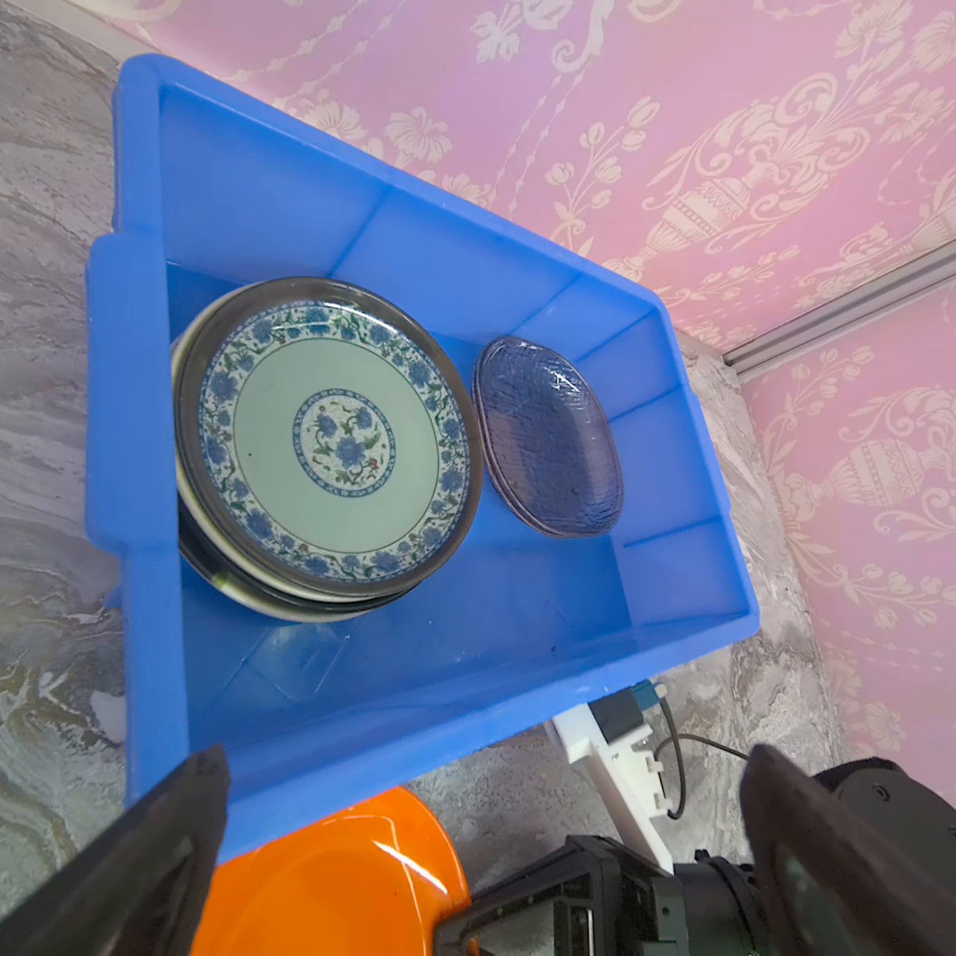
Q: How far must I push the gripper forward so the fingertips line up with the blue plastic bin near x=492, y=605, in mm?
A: The blue plastic bin near x=492, y=605 is 202 millimetres ahead.
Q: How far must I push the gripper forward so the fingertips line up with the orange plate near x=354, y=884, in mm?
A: The orange plate near x=354, y=884 is 72 millimetres ahead.
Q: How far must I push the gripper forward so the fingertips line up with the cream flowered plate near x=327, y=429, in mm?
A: The cream flowered plate near x=327, y=429 is 185 millimetres ahead.
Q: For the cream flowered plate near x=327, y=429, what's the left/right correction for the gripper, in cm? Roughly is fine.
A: Looks like 7 centimetres to the left.
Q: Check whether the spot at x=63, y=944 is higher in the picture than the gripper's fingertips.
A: No.
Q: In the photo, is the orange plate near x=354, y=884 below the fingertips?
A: Yes.
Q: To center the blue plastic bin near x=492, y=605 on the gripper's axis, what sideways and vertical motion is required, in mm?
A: Move 8 millimetres to the right and 133 millimetres down.
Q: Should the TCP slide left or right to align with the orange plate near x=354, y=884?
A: From what I can see, left.
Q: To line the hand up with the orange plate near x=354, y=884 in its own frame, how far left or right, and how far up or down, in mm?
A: The in-plane displacement from the gripper axis to the orange plate near x=354, y=884 amounts to 55 millimetres to the left and 168 millimetres down.
